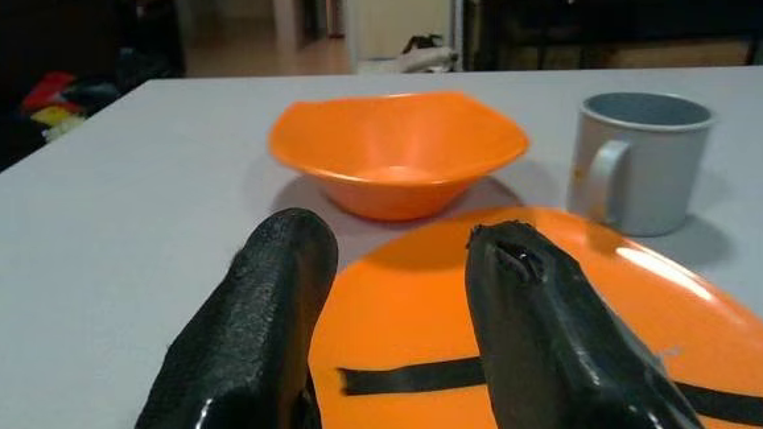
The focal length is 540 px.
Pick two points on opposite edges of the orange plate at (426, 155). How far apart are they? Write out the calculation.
Actual size ≈ 16.2 cm
Edges: (288, 165), (526, 148)
Size in pixels = √((526 - 288)² + (165 - 148)²) = 239 px
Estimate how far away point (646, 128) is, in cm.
32.6
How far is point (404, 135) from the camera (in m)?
0.453
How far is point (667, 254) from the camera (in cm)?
34.3
